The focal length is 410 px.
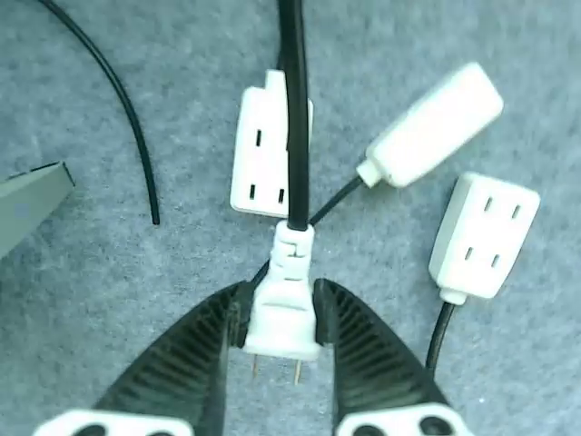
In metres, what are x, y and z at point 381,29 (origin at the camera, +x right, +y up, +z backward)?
(0.034, 0.078, -0.169)

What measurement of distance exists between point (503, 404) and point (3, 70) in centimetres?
28.6

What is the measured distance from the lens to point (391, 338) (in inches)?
3.95

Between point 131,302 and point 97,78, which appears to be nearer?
point 97,78

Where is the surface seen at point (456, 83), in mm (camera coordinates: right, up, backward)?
(57, 49, -149)

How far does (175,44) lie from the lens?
0.171 meters

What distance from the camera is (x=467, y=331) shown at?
0.204m

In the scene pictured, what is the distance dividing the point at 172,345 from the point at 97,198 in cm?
12.0

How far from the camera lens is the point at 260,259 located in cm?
19.6

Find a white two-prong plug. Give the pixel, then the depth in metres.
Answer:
(282, 322), 0.117 metres

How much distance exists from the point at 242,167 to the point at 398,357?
0.099 m

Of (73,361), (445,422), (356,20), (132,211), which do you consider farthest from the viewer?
(73,361)

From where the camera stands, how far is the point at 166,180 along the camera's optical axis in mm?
187

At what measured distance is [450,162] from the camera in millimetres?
183

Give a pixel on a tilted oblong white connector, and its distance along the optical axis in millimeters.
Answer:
[435,122], 151 millimeters

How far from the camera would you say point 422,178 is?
185 mm

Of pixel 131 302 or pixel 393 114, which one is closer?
pixel 393 114

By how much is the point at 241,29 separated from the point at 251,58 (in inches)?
0.46

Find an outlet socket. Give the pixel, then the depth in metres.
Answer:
(263, 149), 0.162 metres

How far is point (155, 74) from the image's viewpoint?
175mm
